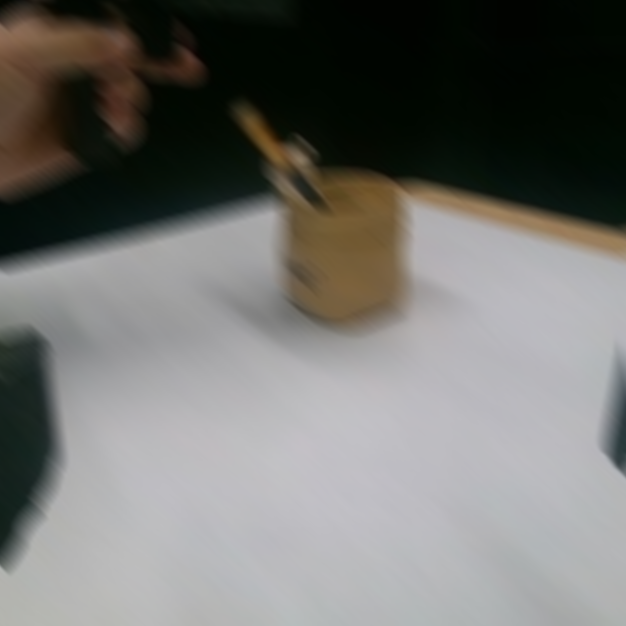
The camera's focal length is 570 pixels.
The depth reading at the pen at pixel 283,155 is 34.3 centimetres.
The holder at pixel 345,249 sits 33.0 centimetres from the camera.
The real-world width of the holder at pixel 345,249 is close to 7.5 centimetres.
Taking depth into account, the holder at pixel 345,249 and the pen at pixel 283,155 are 7.0 centimetres apart.
